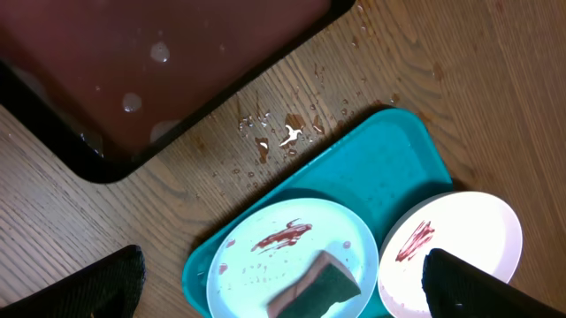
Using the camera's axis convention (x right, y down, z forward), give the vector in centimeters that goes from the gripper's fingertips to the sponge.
(4.7, 10.1, 20.8)

